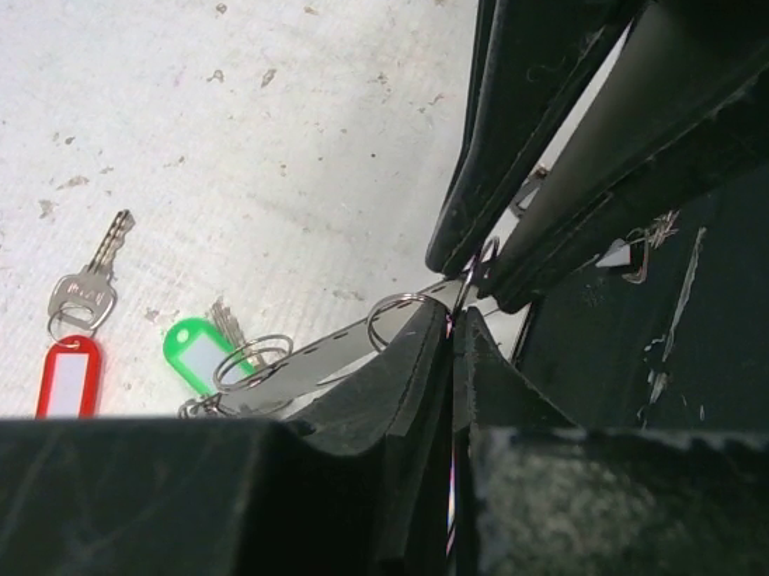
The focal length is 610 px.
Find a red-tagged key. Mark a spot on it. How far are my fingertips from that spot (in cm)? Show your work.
Where the fingertips would meet: at (452, 316), depth ≈ 14.9 cm
Red-tagged key: at (73, 355), depth ≈ 24.9 cm
Forward = object depth - fingertip depth = 24.9 - 14.9 = 10.0 cm
Right of the fingertips ≈ -16.0 cm
Down from the fingertips ≈ 2.8 cm
Total distance = sqrt(forward^2 + right^2 + down^2) = sqrt(10.0^2 + (-16.0)^2 + 2.8^2) = 19.1 cm
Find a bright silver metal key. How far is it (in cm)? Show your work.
Location: (82, 302)
Edges: (70, 324), (127, 211)
Size in the image = sqrt((127 - 70)^2 + (324 - 211)^2) = 127 px
True size ≈ 5.3 cm
Depth = focal length * true size / size in the image = 610 * 5.3 / 127 = 25.5 cm
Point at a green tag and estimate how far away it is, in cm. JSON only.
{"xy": [198, 348], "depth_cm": 25.7}
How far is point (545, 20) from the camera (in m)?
0.086
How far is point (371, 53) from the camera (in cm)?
30.1
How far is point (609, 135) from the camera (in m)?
0.101
